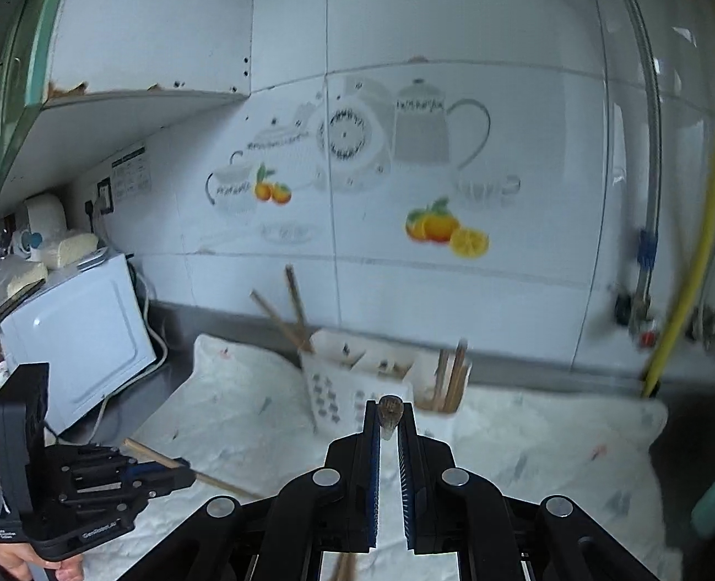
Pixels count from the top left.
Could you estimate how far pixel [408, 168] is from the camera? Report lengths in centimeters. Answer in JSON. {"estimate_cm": 37.4}
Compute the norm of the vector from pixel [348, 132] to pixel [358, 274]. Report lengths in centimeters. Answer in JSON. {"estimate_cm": 18.6}
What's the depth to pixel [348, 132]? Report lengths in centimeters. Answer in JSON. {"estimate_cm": 38.6}
